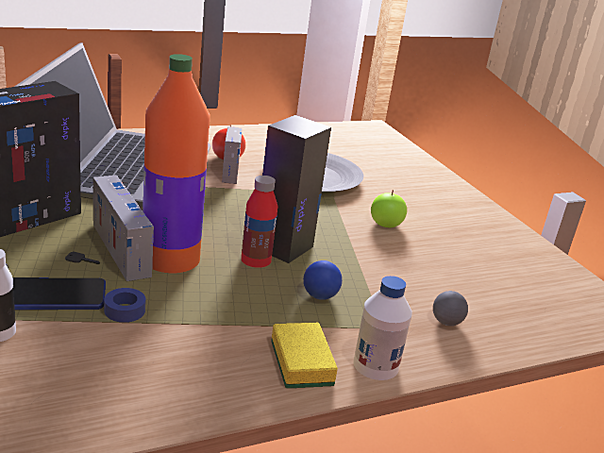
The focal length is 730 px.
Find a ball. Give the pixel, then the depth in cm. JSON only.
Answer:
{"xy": [323, 279], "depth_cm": 103.3}

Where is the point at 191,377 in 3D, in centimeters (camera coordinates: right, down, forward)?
(-13.4, 18.2, 88.4)

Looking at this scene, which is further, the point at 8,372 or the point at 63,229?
the point at 63,229

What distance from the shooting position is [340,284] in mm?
1049

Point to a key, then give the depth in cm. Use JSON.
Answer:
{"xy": [78, 258], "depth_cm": 107.8}

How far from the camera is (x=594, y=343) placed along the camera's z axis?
1.059 metres

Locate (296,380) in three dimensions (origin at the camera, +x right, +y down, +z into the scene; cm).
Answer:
(-0.6, 18.6, 88.3)

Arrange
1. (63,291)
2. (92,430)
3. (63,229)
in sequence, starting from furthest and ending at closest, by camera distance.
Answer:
(63,229) > (63,291) > (92,430)

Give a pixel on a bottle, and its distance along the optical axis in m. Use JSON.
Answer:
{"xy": [383, 331], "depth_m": 0.889}

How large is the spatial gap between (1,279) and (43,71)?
1.736 feet

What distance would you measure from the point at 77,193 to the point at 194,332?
0.367 meters

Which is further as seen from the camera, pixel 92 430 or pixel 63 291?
pixel 63 291

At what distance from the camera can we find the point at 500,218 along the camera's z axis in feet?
4.583

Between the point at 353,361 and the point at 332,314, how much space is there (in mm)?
105

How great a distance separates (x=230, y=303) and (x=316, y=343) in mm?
163

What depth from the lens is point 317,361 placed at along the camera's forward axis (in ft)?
2.934

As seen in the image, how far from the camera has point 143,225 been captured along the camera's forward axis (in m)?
1.022

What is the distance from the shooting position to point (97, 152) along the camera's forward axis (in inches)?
55.16

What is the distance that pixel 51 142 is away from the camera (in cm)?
110.7

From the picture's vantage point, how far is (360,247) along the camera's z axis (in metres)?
1.224
